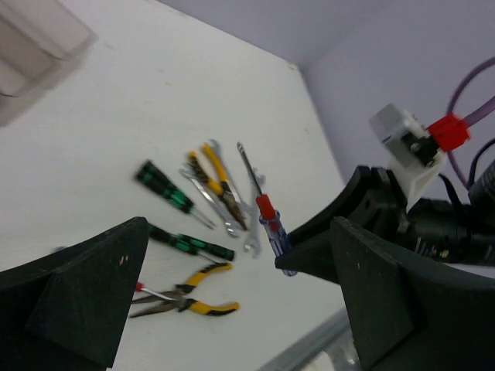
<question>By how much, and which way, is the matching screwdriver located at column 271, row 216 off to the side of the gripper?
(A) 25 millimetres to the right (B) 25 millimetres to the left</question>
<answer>A</answer>
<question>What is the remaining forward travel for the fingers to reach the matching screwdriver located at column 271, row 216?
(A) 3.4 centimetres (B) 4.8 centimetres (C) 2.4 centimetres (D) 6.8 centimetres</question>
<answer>D</answer>
